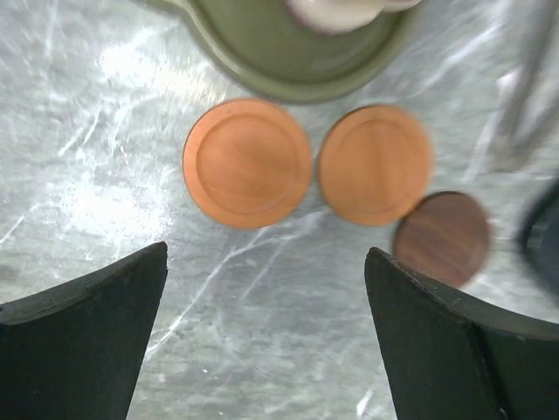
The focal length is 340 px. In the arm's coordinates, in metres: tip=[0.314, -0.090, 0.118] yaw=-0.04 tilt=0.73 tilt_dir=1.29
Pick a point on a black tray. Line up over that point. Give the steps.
Black tray: pixel (538, 238)
Going straight down, the gripper lands at: (242, 212)
Offset right in the picture: about 0.261 m
Offset up in the picture: about -0.030 m
Picture right, in the arm's axes = (cos(yaw), sin(yaw)) = (cos(-0.04), sin(-0.04)) = (0.999, -0.040)
Picture up, in the arm's axes = (-sin(yaw), cos(yaw)) = (0.040, 0.999)
Move = offset right * picture right + offset up * picture up = 0.261 * (0.999, -0.040) + (-0.030) * (0.040, 0.999) = (0.260, -0.040) m
Target = tip + move = (0.314, -0.090) + (0.260, -0.040) = (0.574, -0.130) m
Distance to move = sqrt(0.260^2 + (-0.040)^2) = 0.263 m
Lined up to begin with (within 0.02 m)? 0.263 >= 0.02, so no
